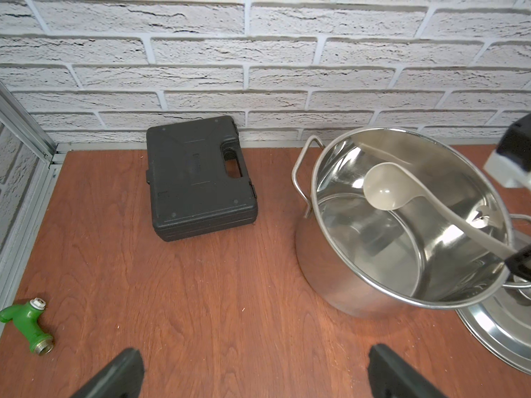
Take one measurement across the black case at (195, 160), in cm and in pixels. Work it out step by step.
Physical span ~ 23.1 cm
Opposite edges: (189, 121), (208, 233)
Apparent span = sqrt((208 - 189)**2 + (233 - 121)**2) = 114 px
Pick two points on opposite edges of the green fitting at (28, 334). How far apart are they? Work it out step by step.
Physical span ~ 7.8 cm
Opposite edges: (19, 304), (34, 352)
Apparent span = sqrt((34 - 19)**2 + (352 - 304)**2) = 50 px
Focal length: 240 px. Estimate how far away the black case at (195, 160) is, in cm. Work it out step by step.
Distance = focal length * physical span / apparent span = 240 * 23.1 / 114 = 48.6 cm
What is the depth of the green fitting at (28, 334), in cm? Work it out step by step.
Distance = focal length * physical span / apparent span = 240 * 7.8 / 50 = 37.4 cm
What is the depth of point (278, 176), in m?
0.533
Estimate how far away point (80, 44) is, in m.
0.400
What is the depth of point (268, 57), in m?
0.433
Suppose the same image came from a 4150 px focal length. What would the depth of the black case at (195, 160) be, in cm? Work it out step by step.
Distance = focal length * physical span / apparent span = 4150 * 23.1 / 114 = 840.9 cm
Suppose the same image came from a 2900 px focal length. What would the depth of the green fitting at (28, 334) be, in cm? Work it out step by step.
Distance = focal length * physical span / apparent span = 2900 * 7.8 / 50 = 452.4 cm
